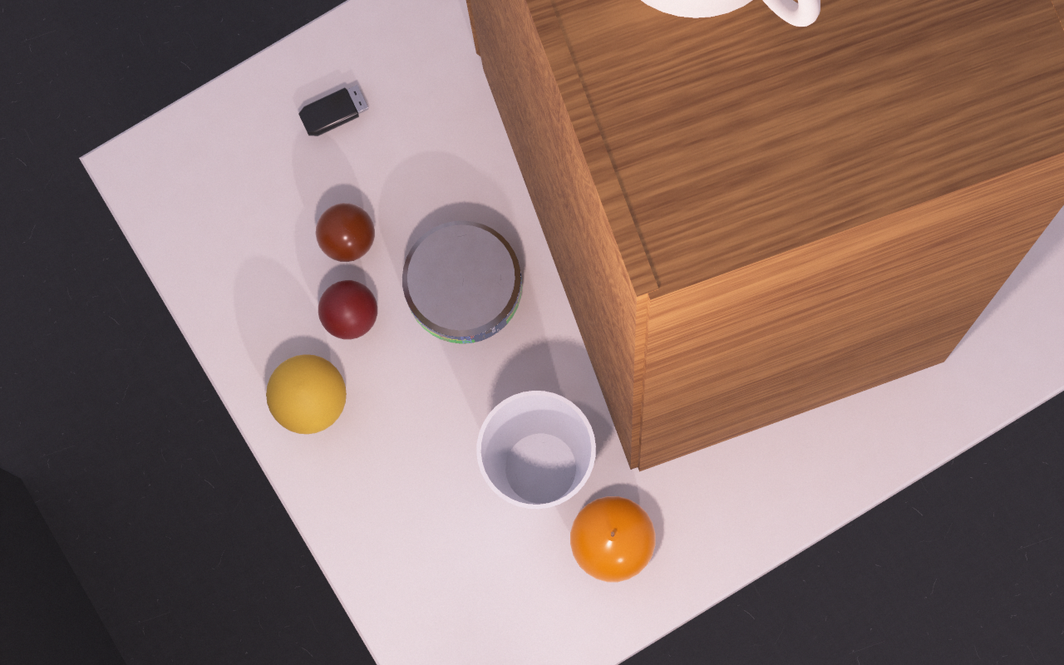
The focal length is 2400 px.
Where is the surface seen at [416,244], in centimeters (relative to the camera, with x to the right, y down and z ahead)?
(-8.2, -6.3, 172.1)

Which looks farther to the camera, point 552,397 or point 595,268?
point 552,397

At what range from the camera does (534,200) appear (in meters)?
1.710

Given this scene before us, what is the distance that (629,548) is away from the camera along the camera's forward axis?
1656 millimetres

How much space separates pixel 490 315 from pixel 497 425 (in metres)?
0.095

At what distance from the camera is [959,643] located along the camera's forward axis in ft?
8.198

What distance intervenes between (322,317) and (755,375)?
38.2 cm

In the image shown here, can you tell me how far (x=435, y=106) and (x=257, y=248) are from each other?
167mm

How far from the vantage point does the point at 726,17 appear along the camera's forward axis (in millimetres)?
1139

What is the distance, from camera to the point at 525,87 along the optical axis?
1371 millimetres

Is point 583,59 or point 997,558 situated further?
point 997,558

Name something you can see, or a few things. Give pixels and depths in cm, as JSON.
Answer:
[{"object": "ball", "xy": [345, 232], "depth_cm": 171.6}]

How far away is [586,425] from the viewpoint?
1624mm

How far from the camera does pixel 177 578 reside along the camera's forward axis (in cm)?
254.0

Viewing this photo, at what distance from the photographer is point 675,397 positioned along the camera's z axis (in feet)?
4.711

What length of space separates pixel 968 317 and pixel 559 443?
1.068ft

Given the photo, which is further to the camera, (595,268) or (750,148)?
(595,268)

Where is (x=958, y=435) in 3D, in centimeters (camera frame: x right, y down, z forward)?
(30.5, 7.4, 171.5)
